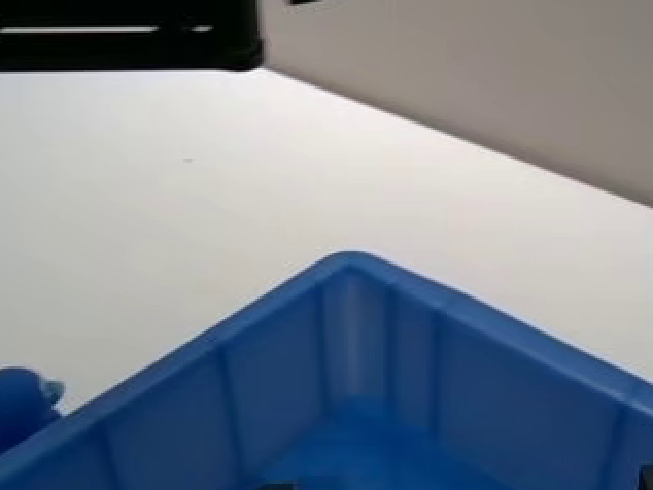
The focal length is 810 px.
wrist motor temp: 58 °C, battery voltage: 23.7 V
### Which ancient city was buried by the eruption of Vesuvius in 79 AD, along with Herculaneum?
Pompeii

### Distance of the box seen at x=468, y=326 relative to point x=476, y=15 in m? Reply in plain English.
Just about 0.301 metres.

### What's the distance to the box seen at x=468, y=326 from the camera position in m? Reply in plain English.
That's 0.281 metres.

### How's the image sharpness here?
Soft and slightly blurry

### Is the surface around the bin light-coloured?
Yes, it's white

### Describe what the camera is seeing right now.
An open blue plastic bin sits on a white surface, with part of a blue object at the left edge and a black slotted item at the top left.

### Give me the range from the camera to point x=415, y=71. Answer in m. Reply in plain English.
0.575 metres, roughly.

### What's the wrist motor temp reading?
58 °C

